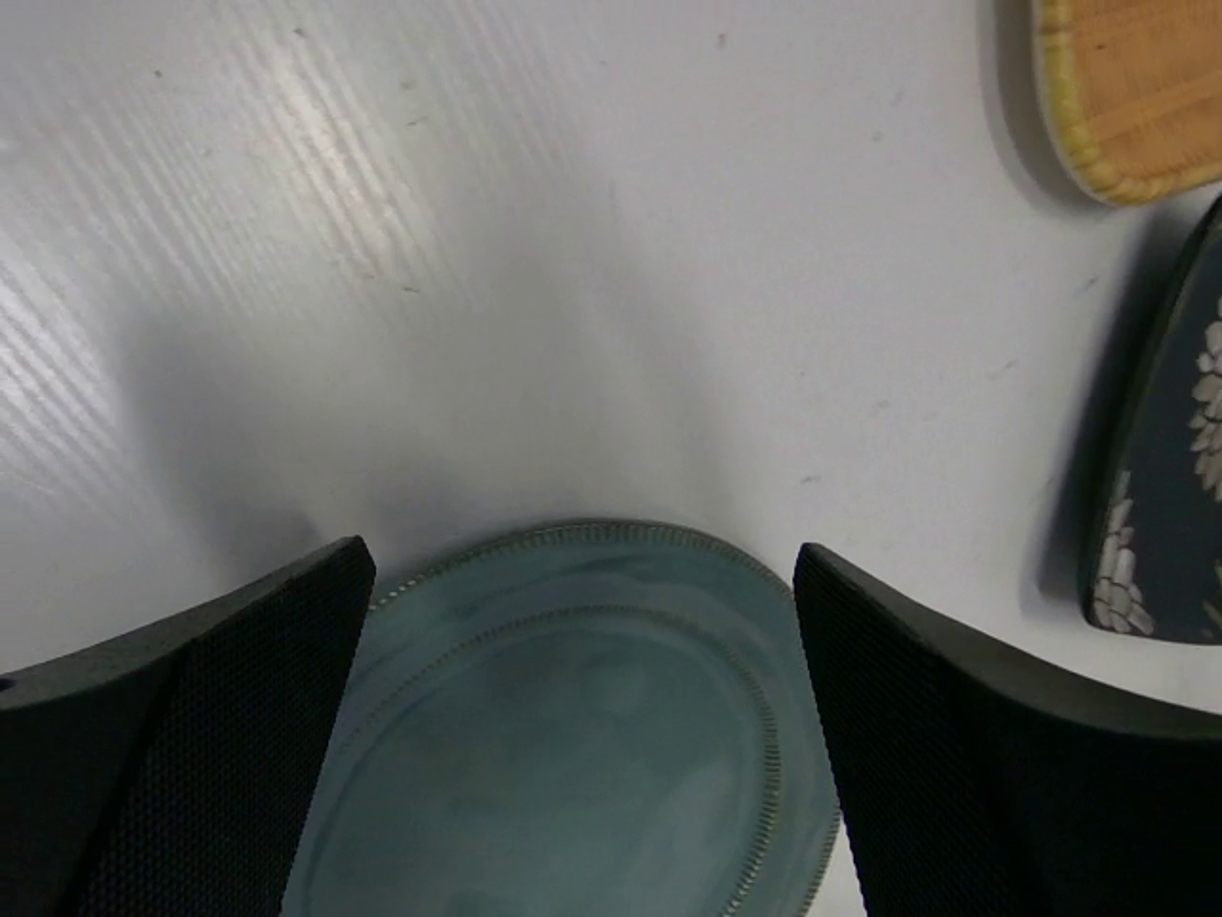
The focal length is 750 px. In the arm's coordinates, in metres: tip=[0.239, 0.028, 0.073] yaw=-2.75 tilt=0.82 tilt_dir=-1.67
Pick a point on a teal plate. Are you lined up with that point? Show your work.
Teal plate: pixel (575, 734)
Going straight down, the gripper lands at: (481, 488)
Error right in the picture ~ 0.029 m
Error up in the picture ~ -0.082 m
Picture right, in the arm's axes = (cos(yaw), sin(yaw)) = (cos(-2.75), sin(-2.75)) = (-0.924, -0.382)
Picture up, in the arm's axes = (-sin(yaw), cos(yaw)) = (0.382, -0.924)
Move = error right * picture right + error up * picture up = 0.029 * (-0.924, -0.382) + (-0.082) * (0.382, -0.924) = (-0.058, 0.065) m
Goal = tip + move = (0.239, 0.028) + (-0.058, 0.065) = (0.181, 0.093) m
Length of the move = sqrt((-0.058)**2 + 0.065**2) = 0.087 m
Lined up (within 0.02 m)? 0.087 >= 0.02, so no
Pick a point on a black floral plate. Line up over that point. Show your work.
Black floral plate: pixel (1152, 583)
Going straight down, the gripper lands at: (481, 488)
Error right in the picture ~ 0.322 m
Error up in the picture ~ -0.072 m
Picture right, in the arm's axes = (cos(yaw), sin(yaw)) = (cos(-2.75), sin(-2.75)) = (-0.924, -0.382)
Picture up, in the arm's axes = (-sin(yaw), cos(yaw)) = (0.382, -0.924)
Move = error right * picture right + error up * picture up = 0.322 * (-0.924, -0.382) + (-0.072) * (0.382, -0.924) = (-0.325, -0.056) m
Goal = tip + move = (0.239, 0.028) + (-0.325, -0.056) = (-0.086, -0.028) m
Length of the move = sqrt((-0.325)**2 + (-0.056)**2) = 0.330 m
Lined up before the move (within 0.02 m)? 0.330 >= 0.02, so no
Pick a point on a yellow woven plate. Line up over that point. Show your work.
Yellow woven plate: pixel (1131, 67)
Going straight down, the gripper lands at: (481, 488)
Error right in the picture ~ 0.242 m
Error up in the picture ~ 0.140 m
Picture right, in the arm's axes = (cos(yaw), sin(yaw)) = (cos(-2.75), sin(-2.75)) = (-0.924, -0.382)
Picture up, in the arm's axes = (-sin(yaw), cos(yaw)) = (0.382, -0.924)
Move = error right * picture right + error up * picture up = 0.242 * (-0.924, -0.382) + 0.140 * (0.382, -0.924) = (-0.170, -0.222) m
Goal = tip + move = (0.239, 0.028) + (-0.170, -0.222) = (0.069, -0.194) m
Length of the move = sqrt((-0.170)**2 + (-0.222)**2) = 0.280 m
Lined up before the move (within 0.02 m)? 0.280 >= 0.02, so no
